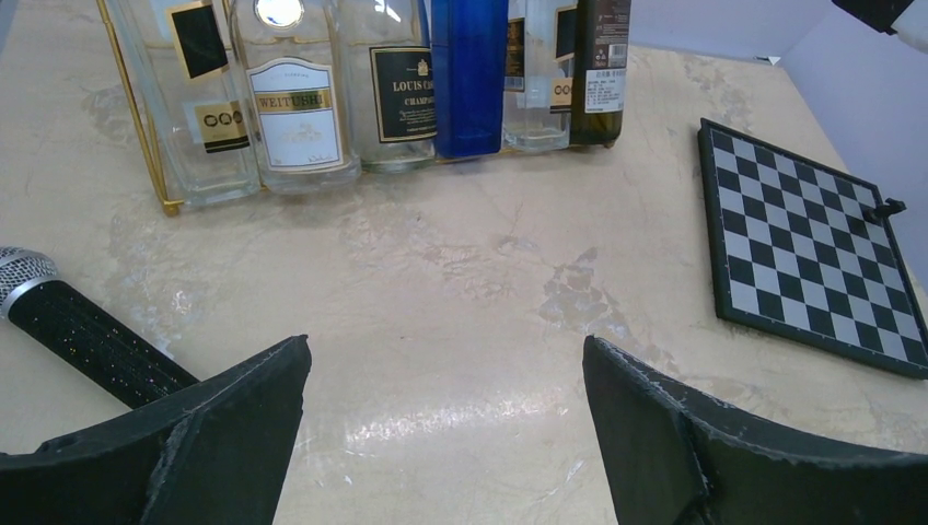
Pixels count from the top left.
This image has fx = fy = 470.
Input: Please say distance from gripper finger tip until the wine bottle at (169, 33).
Output: 34.4cm.
